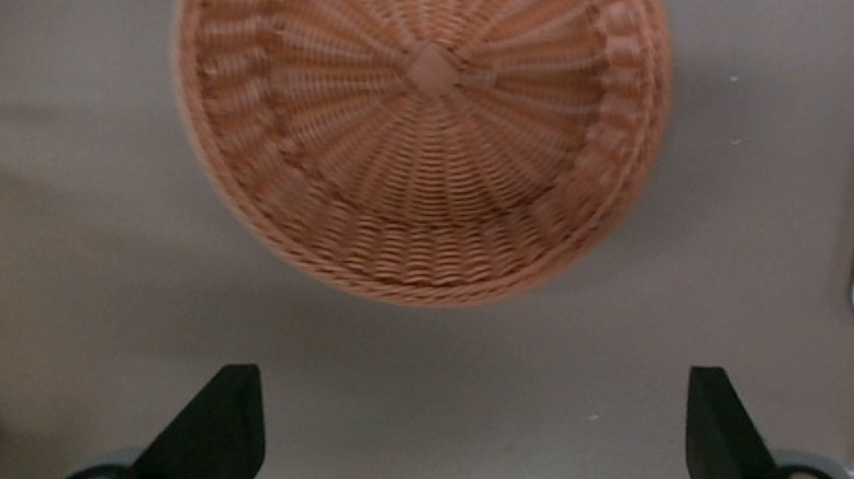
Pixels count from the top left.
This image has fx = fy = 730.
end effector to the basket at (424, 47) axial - 31.3cm
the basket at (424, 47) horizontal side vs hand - Left
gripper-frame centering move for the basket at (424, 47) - Left by 5.6cm, up by 6.4cm
